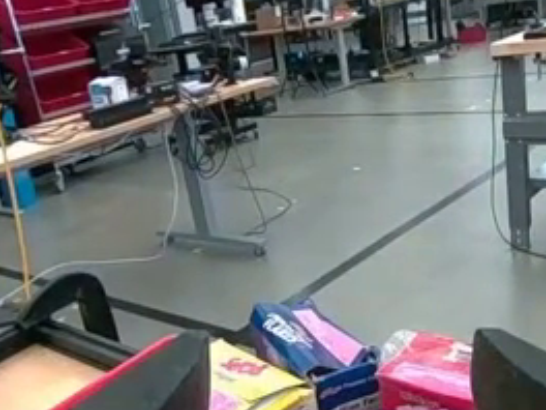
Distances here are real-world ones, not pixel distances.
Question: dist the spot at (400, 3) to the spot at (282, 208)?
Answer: 3.04 meters

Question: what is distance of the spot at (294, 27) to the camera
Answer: 5.92 meters

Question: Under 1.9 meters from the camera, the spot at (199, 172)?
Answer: nope

